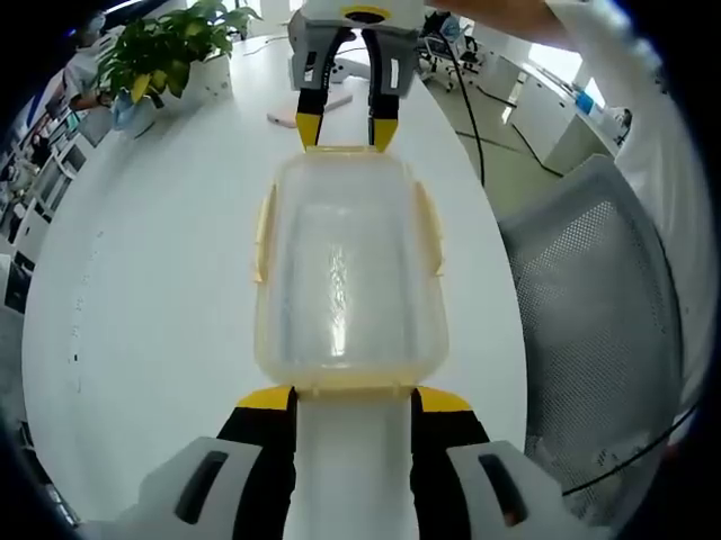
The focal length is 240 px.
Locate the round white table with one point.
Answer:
[147,259]

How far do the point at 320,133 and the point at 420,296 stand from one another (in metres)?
0.27

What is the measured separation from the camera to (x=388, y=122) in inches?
6.76

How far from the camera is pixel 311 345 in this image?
18.3cm

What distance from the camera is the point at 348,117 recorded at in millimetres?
320

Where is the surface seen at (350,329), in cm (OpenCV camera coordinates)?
(-0.5, 4.1, 18.9)

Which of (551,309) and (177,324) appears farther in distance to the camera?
(551,309)

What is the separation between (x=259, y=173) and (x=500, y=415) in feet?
1.25

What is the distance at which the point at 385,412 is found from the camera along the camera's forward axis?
17.1cm

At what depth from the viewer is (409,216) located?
0.23 metres

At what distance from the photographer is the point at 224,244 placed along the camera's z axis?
8.68 inches

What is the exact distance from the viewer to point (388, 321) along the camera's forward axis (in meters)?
0.20

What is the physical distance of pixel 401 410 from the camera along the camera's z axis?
6.77 inches

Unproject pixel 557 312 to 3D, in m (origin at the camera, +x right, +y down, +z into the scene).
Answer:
(0.228, 0.039, 0.199)

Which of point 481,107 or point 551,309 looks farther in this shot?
point 481,107

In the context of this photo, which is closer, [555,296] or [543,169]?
[555,296]

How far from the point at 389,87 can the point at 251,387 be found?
0.27 meters

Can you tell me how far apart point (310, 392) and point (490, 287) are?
204 mm
